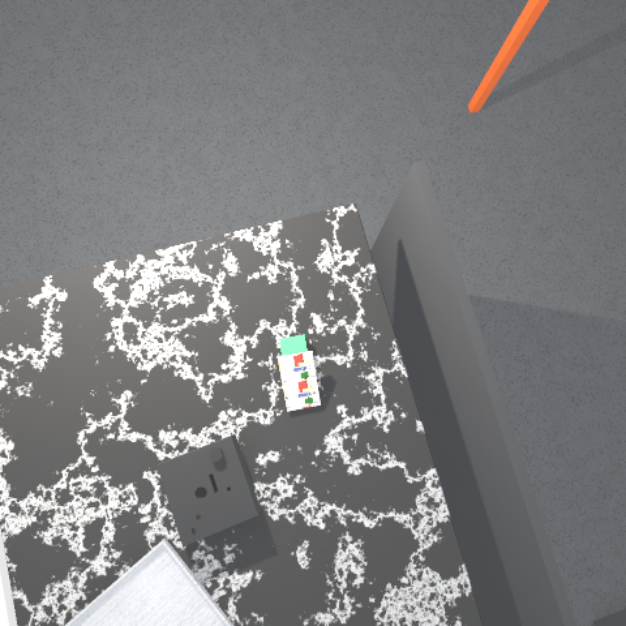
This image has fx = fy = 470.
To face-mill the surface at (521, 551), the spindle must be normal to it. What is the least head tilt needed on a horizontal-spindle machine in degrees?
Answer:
0
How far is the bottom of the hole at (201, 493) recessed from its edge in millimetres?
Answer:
13
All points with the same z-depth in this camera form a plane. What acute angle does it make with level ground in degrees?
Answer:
10
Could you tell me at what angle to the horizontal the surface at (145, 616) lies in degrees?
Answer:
0
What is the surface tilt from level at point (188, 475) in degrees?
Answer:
0
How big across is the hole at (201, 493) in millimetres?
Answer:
20
